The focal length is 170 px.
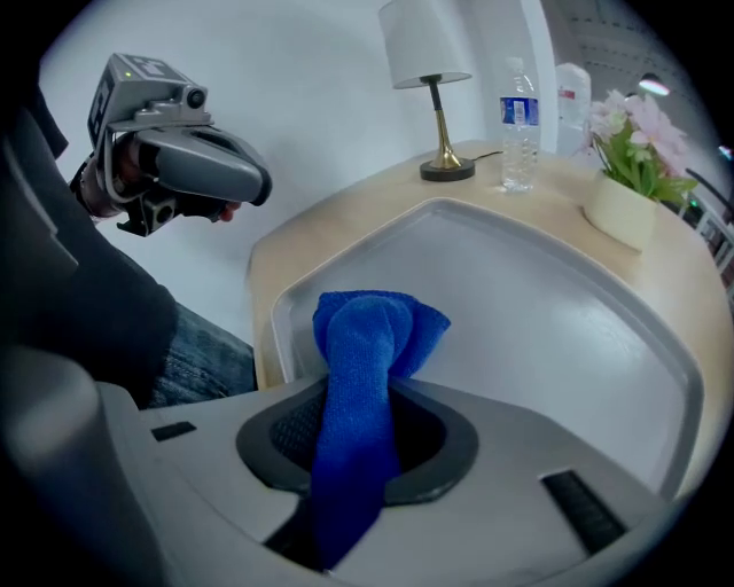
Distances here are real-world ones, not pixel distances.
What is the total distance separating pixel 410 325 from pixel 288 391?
83 mm

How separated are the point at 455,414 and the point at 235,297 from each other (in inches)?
25.25

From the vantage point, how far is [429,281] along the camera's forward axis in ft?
0.51

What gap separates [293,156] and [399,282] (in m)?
0.47

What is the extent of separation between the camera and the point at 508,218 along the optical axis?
0.14m

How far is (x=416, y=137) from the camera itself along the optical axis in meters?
0.48

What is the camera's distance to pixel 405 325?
4.39 inches

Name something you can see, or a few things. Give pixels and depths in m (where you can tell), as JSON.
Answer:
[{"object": "cloth", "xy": [365, 338], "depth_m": 0.098}, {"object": "tray", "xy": [552, 308]}]

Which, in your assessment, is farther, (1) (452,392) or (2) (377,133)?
(2) (377,133)

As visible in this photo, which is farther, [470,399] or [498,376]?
[498,376]

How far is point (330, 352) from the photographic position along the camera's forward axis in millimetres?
99

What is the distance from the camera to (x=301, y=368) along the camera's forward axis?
0.14 metres

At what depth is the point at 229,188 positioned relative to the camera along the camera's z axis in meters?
0.08

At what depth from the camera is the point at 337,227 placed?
31.6 cm

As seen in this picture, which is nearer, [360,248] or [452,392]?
[452,392]

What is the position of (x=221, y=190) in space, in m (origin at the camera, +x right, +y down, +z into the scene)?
(-0.087, -0.061, 0.080)

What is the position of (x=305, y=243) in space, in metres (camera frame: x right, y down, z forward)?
(-0.111, -0.091, 0.318)

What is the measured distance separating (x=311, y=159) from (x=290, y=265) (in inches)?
13.49
